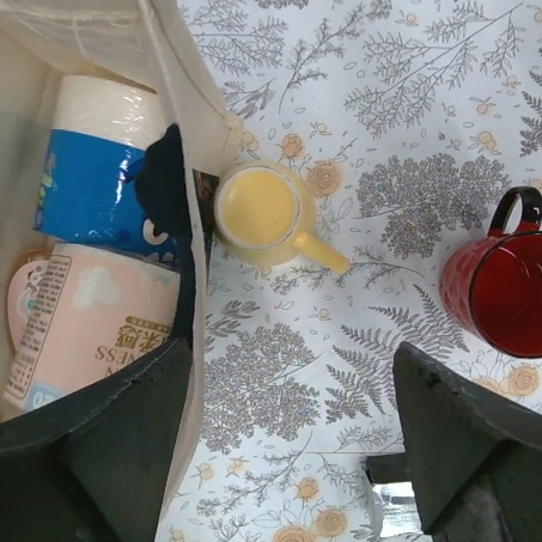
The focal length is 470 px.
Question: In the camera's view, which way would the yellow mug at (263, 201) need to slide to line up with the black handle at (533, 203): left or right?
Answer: right

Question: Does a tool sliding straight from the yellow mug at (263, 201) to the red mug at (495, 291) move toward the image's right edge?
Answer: yes

